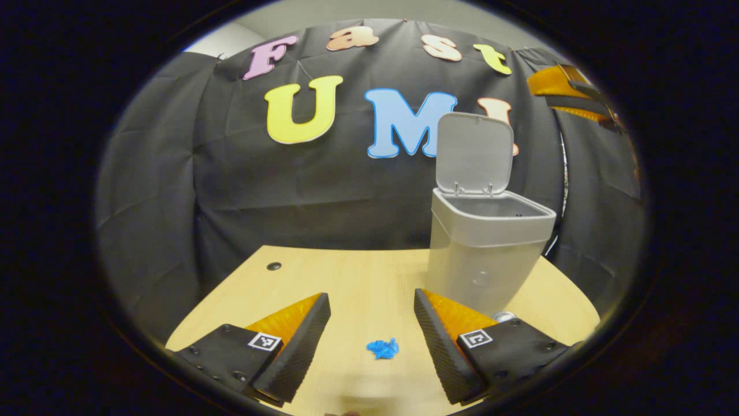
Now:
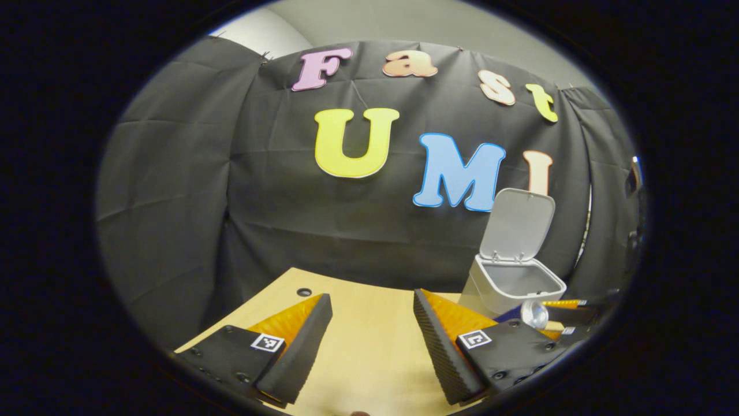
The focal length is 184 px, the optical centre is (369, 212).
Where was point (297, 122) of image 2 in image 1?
[250, 105]
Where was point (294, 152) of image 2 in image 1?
[249, 131]
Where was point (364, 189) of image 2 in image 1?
[318, 152]
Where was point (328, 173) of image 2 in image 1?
[280, 143]
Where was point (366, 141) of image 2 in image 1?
[313, 107]
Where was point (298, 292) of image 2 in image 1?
[268, 267]
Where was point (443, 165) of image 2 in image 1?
[393, 116]
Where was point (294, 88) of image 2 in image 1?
[245, 77]
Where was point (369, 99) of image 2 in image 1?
[315, 72]
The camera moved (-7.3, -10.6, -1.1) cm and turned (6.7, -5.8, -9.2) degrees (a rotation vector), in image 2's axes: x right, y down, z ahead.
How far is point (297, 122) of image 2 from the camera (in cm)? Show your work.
In image 1: (250, 105)
Lens distortion: too large to triangulate
Depth ~ 69.5 cm
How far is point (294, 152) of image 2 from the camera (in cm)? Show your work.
In image 1: (249, 131)
Lens distortion: too large to triangulate
Depth ~ 71.6 cm
